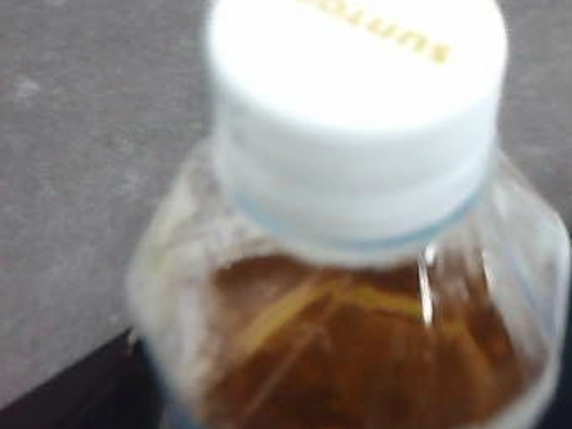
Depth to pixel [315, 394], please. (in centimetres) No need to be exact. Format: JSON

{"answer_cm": 10}

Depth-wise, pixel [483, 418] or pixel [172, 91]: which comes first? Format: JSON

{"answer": "pixel [483, 418]"}

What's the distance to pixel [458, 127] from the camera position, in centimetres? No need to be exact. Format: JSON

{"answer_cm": 9}

